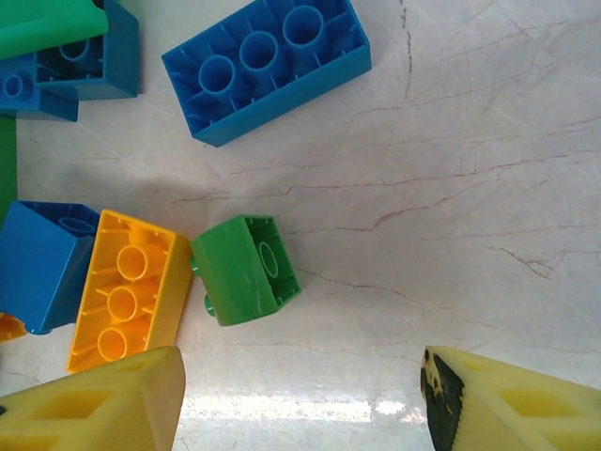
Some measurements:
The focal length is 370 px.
Answer up or down. In the frame, which way is the upturned long blue brick at (268, 66) from the small green brick at (246, 268)? Up.
Which side of the image should the long orange brick at (127, 291) move toward to become horizontally centred? Right.
If the robot picked up the upturned long blue brick at (268, 66), would it need to carry it left or right to reach the long orange brick at (127, 291)? Left.
Considering the gripper fingers open to 1 cm, is the small green brick at (246, 268) narrow enough to fit between them? (Y/N) N.
